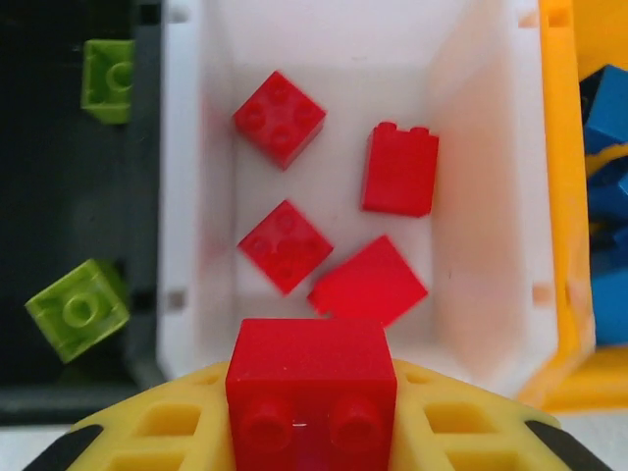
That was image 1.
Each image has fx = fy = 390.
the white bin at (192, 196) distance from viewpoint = 116 millimeters
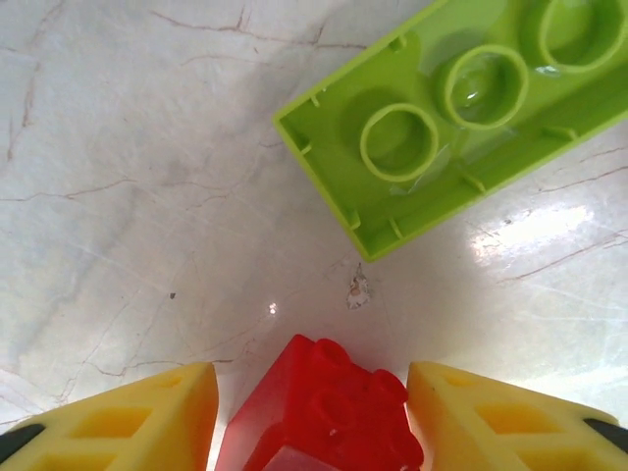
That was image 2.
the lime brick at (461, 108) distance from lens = 68 millimeters
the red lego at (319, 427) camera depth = 68 millimeters
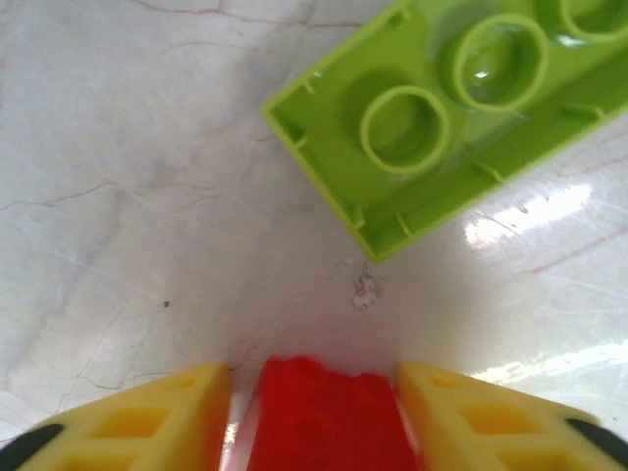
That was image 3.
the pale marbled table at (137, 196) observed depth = 77 millimeters
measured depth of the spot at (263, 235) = 79 millimeters
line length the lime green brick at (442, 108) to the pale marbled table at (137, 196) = 59 millimeters
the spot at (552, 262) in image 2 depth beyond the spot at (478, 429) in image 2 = 24 millimeters
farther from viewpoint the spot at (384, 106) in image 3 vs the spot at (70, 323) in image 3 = the spot at (70, 323) in image 3
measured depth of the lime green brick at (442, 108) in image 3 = 57 millimeters
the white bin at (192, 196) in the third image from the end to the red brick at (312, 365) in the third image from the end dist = 69 millimeters
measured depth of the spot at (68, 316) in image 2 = 96 millimeters
